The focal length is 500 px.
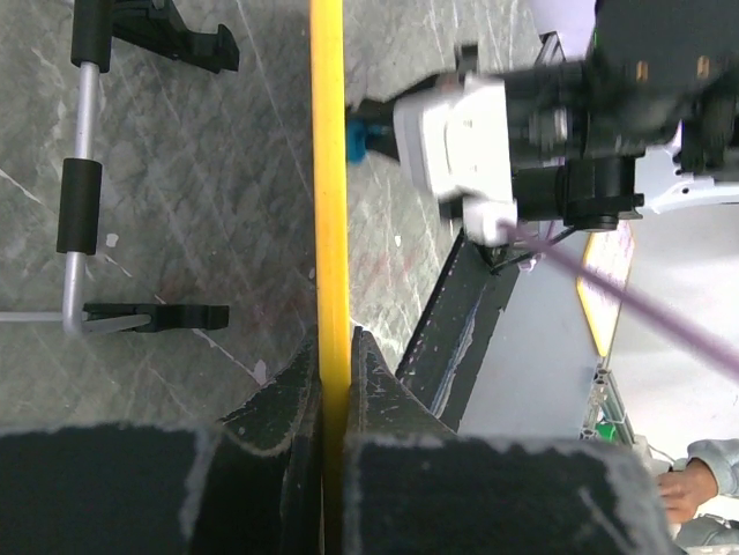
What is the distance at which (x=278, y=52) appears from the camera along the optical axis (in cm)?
33.9

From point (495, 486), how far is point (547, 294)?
0.721 m

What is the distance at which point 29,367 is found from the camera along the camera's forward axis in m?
0.231

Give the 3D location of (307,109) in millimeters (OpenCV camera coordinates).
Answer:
(-45, -122, 361)

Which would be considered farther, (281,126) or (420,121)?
(281,126)

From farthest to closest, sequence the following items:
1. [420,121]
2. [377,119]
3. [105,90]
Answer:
[377,119] > [105,90] > [420,121]

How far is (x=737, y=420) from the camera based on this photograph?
154.2 centimetres

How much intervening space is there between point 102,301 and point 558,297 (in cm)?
64.2

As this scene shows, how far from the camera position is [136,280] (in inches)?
10.60

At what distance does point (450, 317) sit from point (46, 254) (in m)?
0.366

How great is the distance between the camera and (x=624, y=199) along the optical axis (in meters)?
0.482

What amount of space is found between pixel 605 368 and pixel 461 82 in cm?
83.2

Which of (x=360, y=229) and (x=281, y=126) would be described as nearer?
(x=281, y=126)

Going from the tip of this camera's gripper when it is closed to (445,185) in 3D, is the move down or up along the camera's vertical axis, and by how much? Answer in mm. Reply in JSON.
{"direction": "up", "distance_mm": 59}

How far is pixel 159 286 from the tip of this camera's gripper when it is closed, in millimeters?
172

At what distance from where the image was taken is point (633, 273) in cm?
119.4

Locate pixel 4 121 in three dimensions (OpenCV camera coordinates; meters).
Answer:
(-0.165, -0.070, 0.222)

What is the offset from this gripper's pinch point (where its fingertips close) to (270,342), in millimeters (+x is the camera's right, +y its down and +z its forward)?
(-61, 26, 190)

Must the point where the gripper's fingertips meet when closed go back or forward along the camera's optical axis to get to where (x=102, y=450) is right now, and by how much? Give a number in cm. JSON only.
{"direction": "back", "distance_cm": 11.6}

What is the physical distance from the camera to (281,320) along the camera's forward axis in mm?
346

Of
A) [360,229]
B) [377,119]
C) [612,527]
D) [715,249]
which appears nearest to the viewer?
[612,527]

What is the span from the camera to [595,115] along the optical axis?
26.3 cm

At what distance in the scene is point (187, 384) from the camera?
0.293 m

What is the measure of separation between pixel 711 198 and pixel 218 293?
0.439 m

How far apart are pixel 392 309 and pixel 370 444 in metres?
0.406

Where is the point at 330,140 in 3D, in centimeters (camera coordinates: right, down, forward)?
(-0.8, -2.8, 10.4)

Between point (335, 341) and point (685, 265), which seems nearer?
point (335, 341)
